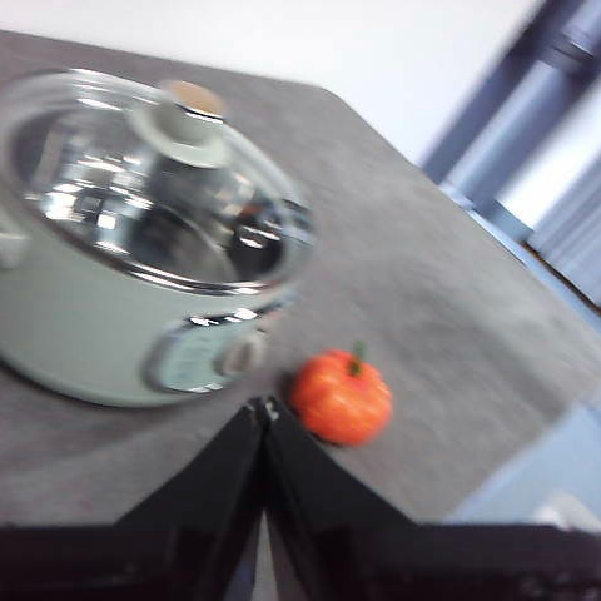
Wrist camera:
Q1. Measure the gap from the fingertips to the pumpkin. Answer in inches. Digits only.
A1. 13

